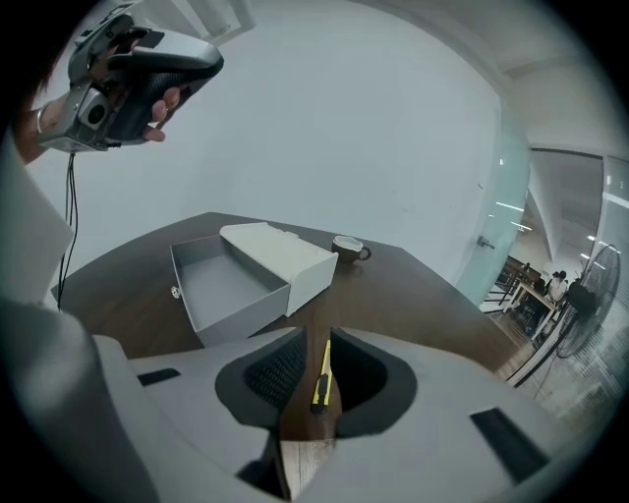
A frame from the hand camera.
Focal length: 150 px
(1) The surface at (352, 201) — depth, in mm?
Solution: about 823 mm
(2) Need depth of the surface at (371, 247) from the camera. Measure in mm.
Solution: about 786 mm
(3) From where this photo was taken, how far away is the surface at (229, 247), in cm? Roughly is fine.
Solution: about 36 cm
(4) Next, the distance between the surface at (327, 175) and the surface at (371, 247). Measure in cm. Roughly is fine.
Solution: about 46 cm
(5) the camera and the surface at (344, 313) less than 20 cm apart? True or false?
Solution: false
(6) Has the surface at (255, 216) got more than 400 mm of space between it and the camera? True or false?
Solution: true
